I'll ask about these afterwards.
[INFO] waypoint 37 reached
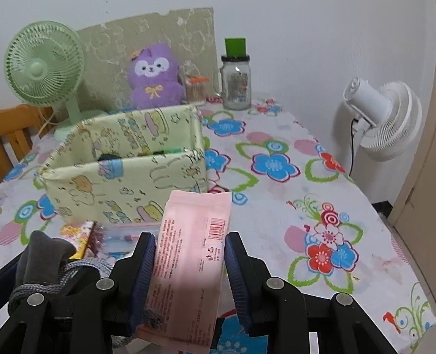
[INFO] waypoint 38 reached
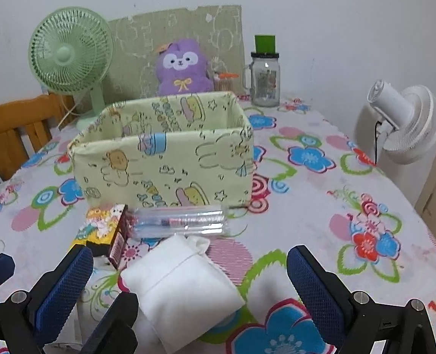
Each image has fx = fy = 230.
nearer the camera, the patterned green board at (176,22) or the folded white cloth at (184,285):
The folded white cloth
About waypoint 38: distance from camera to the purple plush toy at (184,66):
54 cm
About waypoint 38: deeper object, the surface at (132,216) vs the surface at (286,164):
The surface at (286,164)
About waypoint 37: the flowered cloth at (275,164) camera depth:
38 cm
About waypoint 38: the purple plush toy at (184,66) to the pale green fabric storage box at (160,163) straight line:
41 cm
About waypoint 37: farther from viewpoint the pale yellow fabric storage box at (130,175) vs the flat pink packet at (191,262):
The pale yellow fabric storage box
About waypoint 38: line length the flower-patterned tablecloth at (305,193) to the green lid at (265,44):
40 cm
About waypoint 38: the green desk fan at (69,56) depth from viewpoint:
38 cm
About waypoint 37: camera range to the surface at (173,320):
10 cm
